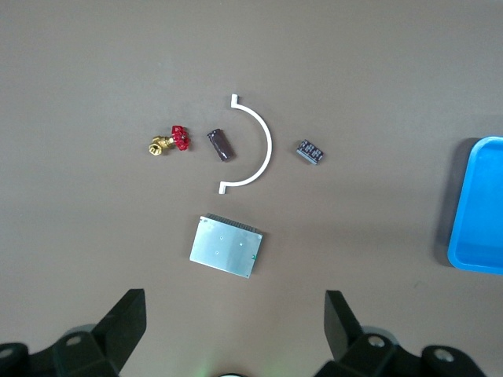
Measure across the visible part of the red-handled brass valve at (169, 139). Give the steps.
Actual size ≈ 7.4 cm
Edges: (152, 143), (188, 136)
Size in the image = √((188 - 152)² + (143 - 136)²) = 37 px
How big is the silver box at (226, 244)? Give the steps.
Actual size ≈ 13.0 cm
Edges: (195, 235), (256, 254)
Size in the image = √((256 - 195)² + (254 - 235)²) = 64 px
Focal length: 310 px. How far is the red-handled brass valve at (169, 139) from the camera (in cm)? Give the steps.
Distance from the camera = focal length · actual size / size in the image = 310 · 7.4 / 37 = 62.0 cm
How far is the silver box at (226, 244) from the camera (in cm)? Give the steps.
Distance from the camera = focal length · actual size / size in the image = 310 · 13.0 / 64 = 63.0 cm
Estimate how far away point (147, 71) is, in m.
0.613
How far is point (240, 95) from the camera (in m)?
0.607
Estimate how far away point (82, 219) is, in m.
0.675
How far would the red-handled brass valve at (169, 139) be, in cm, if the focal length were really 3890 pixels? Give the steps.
Distance from the camera = focal length · actual size / size in the image = 3890 · 7.4 / 37 = 778.0 cm
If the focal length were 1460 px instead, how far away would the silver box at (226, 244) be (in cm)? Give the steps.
Distance from the camera = focal length · actual size / size in the image = 1460 · 13.0 / 64 = 296.6 cm
